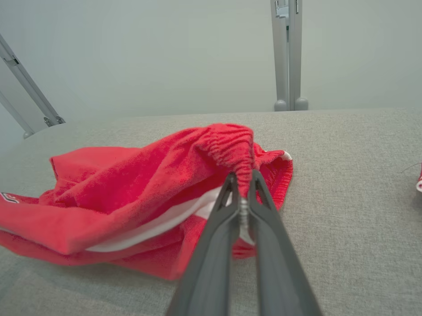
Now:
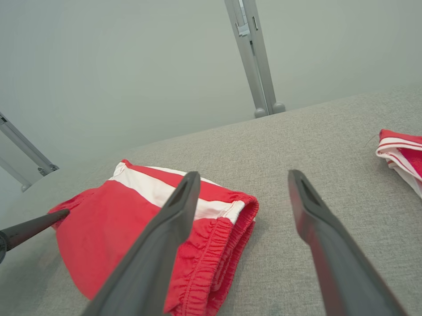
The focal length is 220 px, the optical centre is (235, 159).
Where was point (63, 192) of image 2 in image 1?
[58, 151]
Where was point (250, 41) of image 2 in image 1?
[286, 26]
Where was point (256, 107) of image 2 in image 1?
[278, 98]
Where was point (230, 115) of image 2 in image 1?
[248, 102]
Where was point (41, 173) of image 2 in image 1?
[47, 123]
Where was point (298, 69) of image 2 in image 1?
[331, 66]
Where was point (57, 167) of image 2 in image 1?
[63, 121]
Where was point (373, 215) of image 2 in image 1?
[399, 260]
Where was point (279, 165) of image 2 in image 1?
[295, 172]
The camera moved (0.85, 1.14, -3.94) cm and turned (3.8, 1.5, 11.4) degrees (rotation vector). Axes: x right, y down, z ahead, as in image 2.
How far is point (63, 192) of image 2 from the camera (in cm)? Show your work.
Match in image 1: (58, 151)
Lens distortion: small
Corrected for the turn = (58, 151) rotated by (-3.8, -1.5, -11.4) degrees = (51, 202)
Parallax in x = 51 - 63 = -12 px
Pixels from centre = 51 - 235 = -184 px
Depth = (focal length · move right - pixels from centre · move ahead) / parallax = (220 · 0.85 - (-184) · (-3.94)) / (-12) = (187 - 724.96) / (-12) = -537.96 / (-12) = 44.8 cm
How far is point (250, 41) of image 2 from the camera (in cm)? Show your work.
Match in image 1: (286, 26)
Lens distortion: small
Corrected for the turn = (286, 26) rotated by (-3.8, -1.5, -11.4) degrees = (254, 39)
Parallax in x = 254 - 250 = 4 px, too small to triangulate
Depth ≈ 63.6 cm
